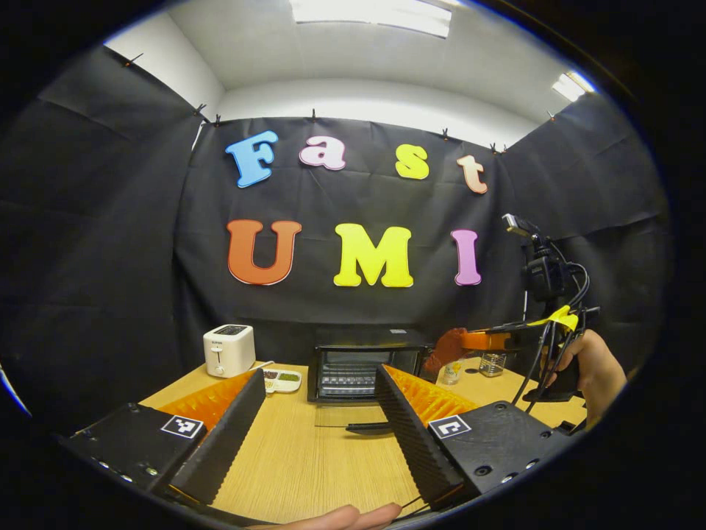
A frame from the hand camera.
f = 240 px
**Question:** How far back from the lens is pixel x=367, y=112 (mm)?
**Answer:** 1288 millimeters

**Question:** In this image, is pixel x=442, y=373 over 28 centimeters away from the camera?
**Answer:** yep

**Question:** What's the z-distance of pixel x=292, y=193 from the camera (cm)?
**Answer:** 97.1 centimeters

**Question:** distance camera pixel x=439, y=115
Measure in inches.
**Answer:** 54.9 inches

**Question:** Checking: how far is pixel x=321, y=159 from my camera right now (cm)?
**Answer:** 101.9 centimeters

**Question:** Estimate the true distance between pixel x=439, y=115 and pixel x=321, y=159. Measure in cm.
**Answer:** 119.8 centimeters

